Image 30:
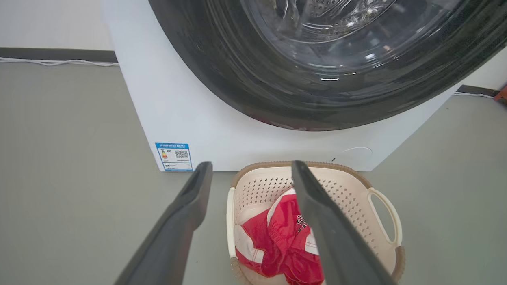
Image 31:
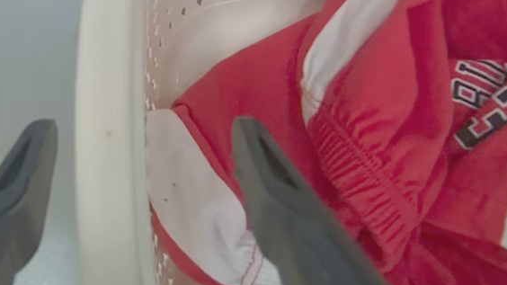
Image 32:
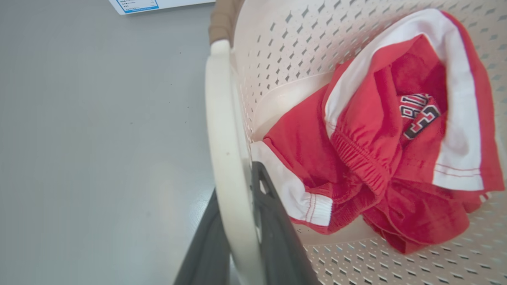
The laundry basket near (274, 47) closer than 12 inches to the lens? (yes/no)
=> yes
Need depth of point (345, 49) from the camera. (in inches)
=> 7 inches
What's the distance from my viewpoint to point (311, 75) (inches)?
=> 8 inches
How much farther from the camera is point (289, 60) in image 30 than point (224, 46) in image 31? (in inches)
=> 3 inches
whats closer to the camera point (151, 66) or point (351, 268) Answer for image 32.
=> point (351, 268)
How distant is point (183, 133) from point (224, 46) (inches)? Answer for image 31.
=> 3 inches
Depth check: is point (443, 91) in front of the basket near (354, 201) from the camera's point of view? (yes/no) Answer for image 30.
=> yes
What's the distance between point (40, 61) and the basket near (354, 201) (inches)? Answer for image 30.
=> 48 inches
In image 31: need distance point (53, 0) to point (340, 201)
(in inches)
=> 7 inches
